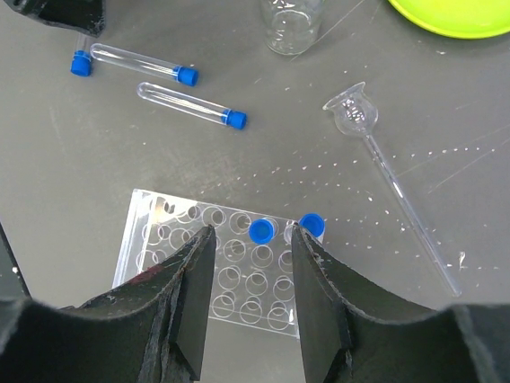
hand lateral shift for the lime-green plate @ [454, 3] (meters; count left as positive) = -0.16
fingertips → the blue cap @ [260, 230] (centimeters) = 4
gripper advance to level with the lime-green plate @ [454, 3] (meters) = 0.20
